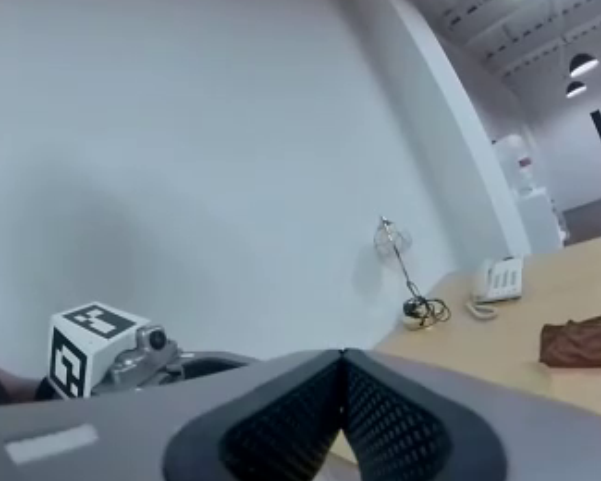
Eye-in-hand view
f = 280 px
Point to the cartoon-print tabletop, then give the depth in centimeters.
not visible
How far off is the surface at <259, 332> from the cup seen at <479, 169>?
cup not visible
Where in the image can you see the cloth?
<581, 339>
Is the surface at <204, 134> more in the foreground than the surface at <581, 167>?
yes
How far from the camera would you say the surface at <341, 87> is?
114.8 cm
